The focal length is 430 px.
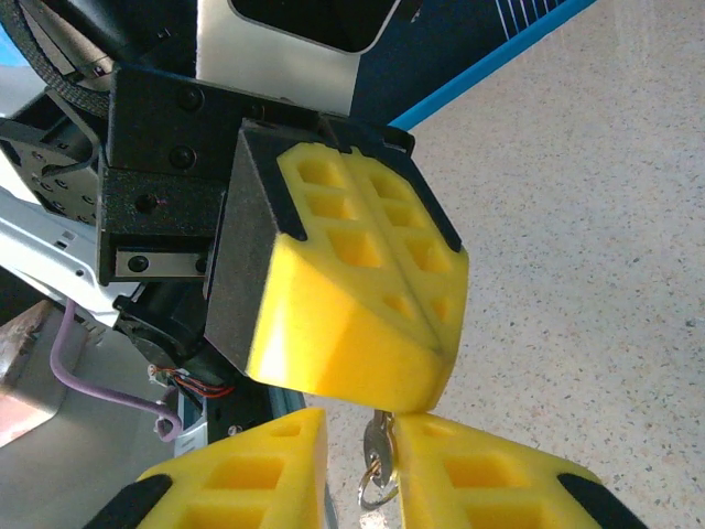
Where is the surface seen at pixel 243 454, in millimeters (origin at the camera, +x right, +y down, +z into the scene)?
(-19, 31, 72)

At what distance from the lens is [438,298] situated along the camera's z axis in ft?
0.29

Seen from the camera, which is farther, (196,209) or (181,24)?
(181,24)

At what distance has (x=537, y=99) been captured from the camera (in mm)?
531

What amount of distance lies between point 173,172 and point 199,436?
1.285 ft

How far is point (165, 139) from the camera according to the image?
0.11 meters

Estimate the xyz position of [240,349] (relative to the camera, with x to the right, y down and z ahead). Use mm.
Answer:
(-25, 17, 93)

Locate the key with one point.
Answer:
(378, 457)

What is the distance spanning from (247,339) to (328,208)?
0.109 ft

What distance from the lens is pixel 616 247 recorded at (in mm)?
346

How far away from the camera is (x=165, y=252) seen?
13.4cm

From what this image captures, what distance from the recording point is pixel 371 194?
0.342ft

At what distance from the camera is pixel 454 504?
2.27 inches

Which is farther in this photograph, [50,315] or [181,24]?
[50,315]

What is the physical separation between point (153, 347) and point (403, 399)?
1.140 ft

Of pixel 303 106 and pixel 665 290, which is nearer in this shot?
pixel 303 106

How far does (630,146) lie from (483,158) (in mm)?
150

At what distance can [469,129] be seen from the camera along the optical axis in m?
0.56
